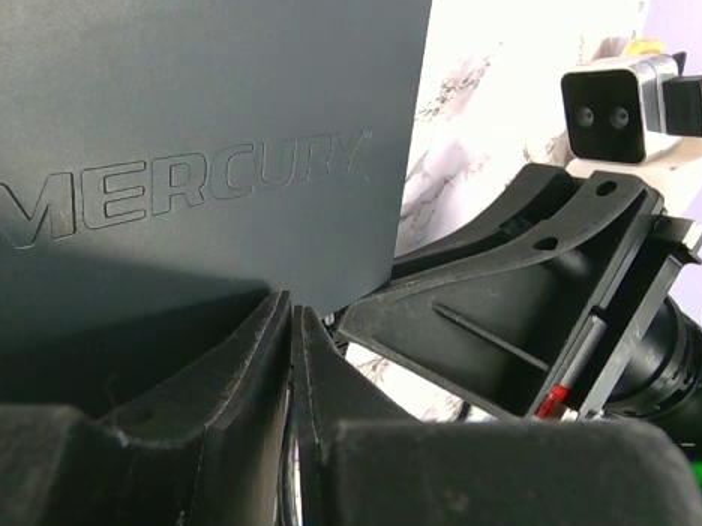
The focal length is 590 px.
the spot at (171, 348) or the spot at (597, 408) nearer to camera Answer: The spot at (171, 348)
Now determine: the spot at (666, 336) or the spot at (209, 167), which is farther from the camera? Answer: The spot at (666, 336)
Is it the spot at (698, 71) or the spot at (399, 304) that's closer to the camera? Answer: The spot at (399, 304)
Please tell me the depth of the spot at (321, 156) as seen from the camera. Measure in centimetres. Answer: Approximately 14.9 centimeters
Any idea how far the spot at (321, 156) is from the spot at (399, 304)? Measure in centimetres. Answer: Approximately 7.0 centimeters
